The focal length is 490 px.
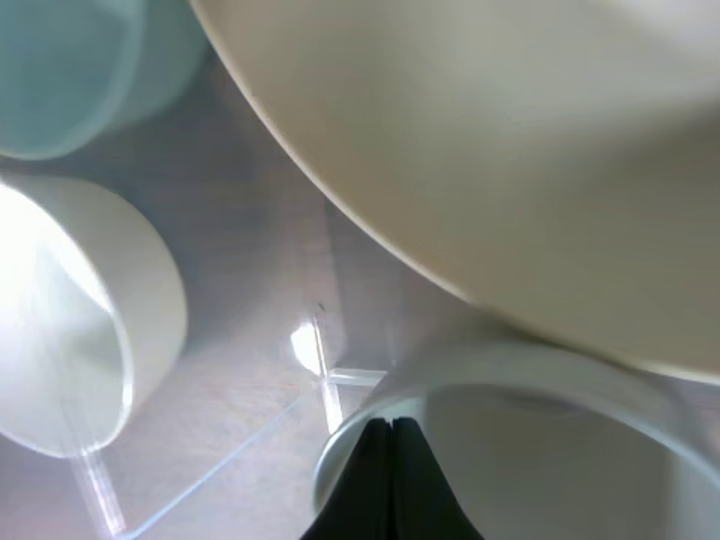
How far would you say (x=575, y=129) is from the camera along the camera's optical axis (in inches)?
4.24

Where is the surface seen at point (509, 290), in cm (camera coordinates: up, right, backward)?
(-0.4, 2.6, -8.4)

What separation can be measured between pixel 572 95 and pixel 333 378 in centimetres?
14.0

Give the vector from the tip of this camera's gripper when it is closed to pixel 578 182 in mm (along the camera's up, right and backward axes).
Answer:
(53, 41, -8)

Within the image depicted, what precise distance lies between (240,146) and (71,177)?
9.2 centimetres

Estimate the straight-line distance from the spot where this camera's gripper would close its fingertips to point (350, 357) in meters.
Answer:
0.101

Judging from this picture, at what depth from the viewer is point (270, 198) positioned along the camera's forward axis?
7.35 inches

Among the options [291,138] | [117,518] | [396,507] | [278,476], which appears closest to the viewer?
[396,507]

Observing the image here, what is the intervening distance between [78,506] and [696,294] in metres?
0.360

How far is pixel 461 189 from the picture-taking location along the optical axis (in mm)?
99

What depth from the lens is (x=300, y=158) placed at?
0.284 feet

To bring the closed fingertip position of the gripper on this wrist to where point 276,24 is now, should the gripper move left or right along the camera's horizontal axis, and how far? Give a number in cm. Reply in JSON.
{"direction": "left", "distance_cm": 2.2}

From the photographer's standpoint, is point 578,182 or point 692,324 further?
point 578,182

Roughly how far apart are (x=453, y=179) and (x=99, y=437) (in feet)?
0.639

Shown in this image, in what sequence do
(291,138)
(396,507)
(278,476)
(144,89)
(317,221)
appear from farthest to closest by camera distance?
(278,476)
(317,221)
(144,89)
(291,138)
(396,507)

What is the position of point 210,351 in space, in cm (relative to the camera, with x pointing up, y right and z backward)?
(-3.7, -6.7, -22.5)

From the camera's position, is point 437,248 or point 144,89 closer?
point 437,248

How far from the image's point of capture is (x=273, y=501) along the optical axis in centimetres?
24.2

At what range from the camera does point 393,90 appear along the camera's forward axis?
4.11 inches

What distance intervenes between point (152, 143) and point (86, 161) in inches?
1.54

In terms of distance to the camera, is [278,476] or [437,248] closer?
[437,248]

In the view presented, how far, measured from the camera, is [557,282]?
0.086m

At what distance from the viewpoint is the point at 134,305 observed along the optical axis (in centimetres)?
18.1

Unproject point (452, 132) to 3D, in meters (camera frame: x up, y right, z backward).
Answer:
(0.030, 0.020, -0.106)

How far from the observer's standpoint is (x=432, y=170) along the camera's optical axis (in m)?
0.100

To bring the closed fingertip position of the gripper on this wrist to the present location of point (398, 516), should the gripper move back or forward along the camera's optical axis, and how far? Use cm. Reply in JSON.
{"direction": "back", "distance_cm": 3.4}

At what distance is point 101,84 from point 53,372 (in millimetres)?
142
